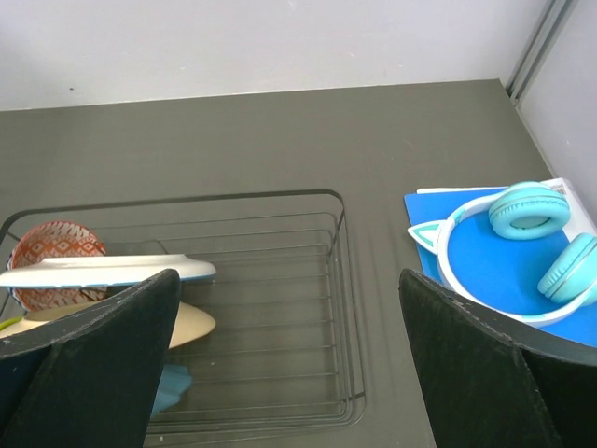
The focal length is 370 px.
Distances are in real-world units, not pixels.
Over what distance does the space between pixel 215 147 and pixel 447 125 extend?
0.408 m

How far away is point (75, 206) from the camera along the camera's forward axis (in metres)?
0.567

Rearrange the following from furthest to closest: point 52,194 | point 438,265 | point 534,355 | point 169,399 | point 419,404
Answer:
1. point 52,194
2. point 438,265
3. point 419,404
4. point 169,399
5. point 534,355

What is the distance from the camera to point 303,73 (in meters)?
0.683

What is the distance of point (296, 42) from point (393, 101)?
0.676 ft

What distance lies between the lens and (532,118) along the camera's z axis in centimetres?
65.6

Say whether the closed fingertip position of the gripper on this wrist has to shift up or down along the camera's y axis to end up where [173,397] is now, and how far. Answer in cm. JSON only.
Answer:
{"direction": "down", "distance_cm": 10.1}

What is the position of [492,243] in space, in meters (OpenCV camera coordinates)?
(0.266, 0.022, 0.496)

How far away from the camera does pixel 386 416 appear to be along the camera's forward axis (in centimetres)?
39.5

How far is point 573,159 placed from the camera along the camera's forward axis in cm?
56.2

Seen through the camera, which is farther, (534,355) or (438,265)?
(438,265)

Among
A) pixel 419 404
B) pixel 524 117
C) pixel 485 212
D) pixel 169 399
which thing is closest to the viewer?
pixel 169 399

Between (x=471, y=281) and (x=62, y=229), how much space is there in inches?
20.14

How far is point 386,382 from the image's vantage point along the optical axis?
16.30 inches

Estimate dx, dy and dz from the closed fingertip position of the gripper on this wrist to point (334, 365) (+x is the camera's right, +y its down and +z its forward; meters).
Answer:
(0.046, 0.142, 0.278)

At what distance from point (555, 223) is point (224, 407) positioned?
1.527ft

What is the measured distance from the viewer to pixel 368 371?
0.421 m

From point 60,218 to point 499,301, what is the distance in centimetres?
64.4

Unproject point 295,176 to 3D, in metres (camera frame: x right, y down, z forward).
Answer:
(-0.005, -0.081, 0.590)

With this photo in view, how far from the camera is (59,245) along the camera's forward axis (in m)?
0.434

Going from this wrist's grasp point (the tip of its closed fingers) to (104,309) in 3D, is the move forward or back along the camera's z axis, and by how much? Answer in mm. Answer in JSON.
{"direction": "back", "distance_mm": 50}

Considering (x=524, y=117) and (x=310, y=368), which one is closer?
(x=310, y=368)

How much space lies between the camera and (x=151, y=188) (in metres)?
0.594

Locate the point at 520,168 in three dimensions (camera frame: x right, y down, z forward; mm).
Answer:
(352, -93, 574)

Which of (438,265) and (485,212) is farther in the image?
(485,212)

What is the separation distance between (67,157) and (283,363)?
53.2 centimetres

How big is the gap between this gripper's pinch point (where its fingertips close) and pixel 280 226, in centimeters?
39.0
